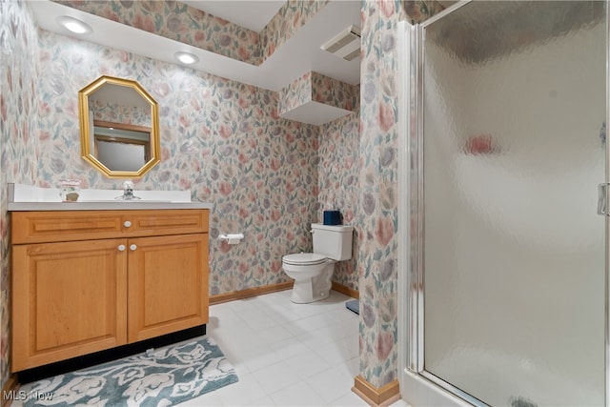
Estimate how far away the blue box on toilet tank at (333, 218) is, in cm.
289.6
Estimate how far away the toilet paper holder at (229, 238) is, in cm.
257.0
